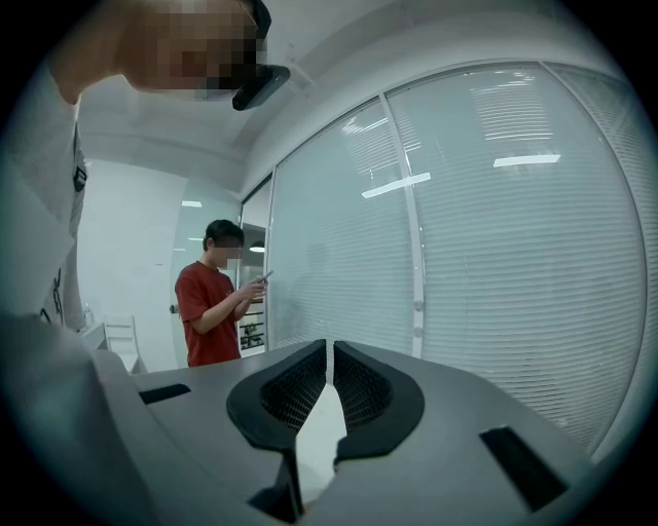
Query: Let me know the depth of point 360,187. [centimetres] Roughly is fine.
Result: Close to 72 centimetres.
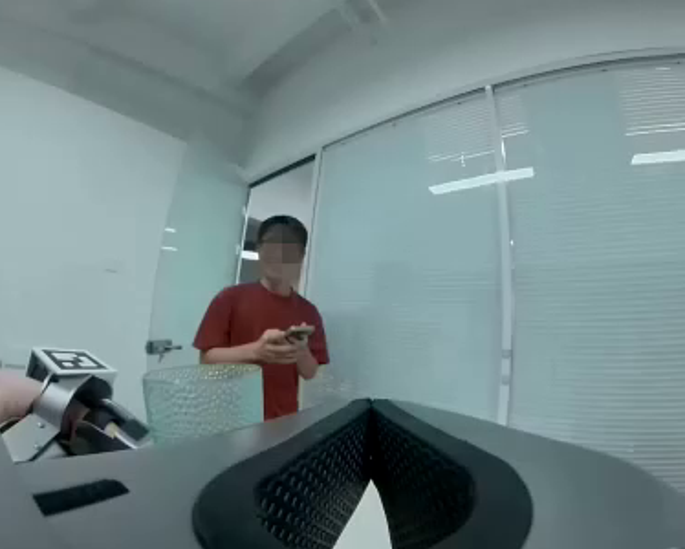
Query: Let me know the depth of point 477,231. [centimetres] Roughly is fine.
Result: Close to 103 centimetres.
